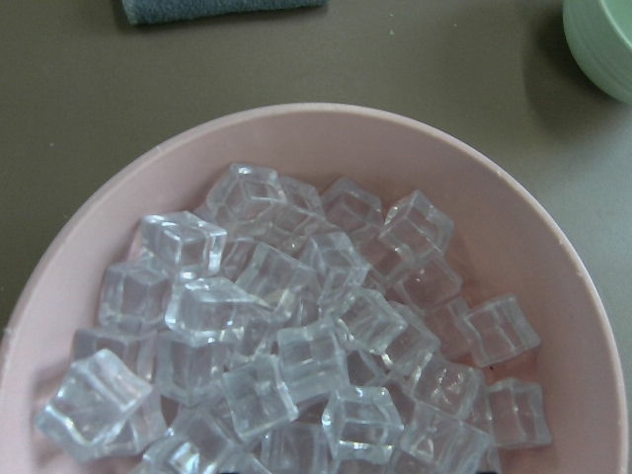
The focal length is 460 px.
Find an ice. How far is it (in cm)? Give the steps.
Position in the image: (362, 427)
Opposite edges: (323, 423), (403, 426)
Span in pixels = sqrt((403 - 323)^2 + (426 - 423)^2) = 80 px
True span ≈ 3.1 cm
Distance from the camera = focal length * true span / span in pixels = 460 * 3.1 / 80 = 17.8 cm
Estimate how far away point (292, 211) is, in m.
0.192
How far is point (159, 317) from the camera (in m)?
0.171
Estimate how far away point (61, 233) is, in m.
0.138
